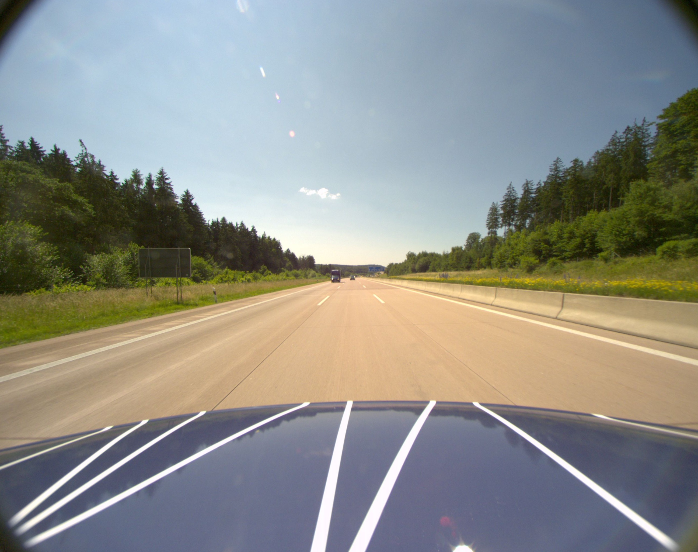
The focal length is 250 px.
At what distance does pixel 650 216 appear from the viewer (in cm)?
3174

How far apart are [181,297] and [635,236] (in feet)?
169

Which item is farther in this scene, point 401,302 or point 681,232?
point 681,232

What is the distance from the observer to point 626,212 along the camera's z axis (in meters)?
34.5

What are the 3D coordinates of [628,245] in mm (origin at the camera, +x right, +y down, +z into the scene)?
(37520, -4415, 33000)

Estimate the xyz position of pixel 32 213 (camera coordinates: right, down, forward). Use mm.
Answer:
(-35216, -7272, 27170)

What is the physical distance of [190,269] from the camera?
16103mm

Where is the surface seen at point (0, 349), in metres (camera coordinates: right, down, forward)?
(-9.42, 1.89, 6.59)

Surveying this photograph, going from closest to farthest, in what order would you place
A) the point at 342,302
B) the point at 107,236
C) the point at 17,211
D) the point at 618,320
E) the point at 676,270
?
the point at 618,320
the point at 342,302
the point at 676,270
the point at 17,211
the point at 107,236

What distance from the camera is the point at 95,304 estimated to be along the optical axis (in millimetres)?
11087

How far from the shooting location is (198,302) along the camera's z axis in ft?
56.0

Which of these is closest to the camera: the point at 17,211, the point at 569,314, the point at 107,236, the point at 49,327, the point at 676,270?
the point at 569,314

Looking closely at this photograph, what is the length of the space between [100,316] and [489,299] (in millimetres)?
17385

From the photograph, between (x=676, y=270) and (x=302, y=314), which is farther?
(x=676, y=270)

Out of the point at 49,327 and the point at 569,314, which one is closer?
the point at 569,314

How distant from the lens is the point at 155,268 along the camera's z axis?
16.2 m

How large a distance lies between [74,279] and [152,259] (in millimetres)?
19104

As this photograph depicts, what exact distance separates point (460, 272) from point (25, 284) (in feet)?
257

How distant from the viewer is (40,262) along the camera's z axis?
21.9 metres

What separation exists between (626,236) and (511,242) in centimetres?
2992

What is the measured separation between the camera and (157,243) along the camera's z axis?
72002 millimetres

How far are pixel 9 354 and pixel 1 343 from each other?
1.73m

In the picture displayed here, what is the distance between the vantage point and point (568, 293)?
7803 mm
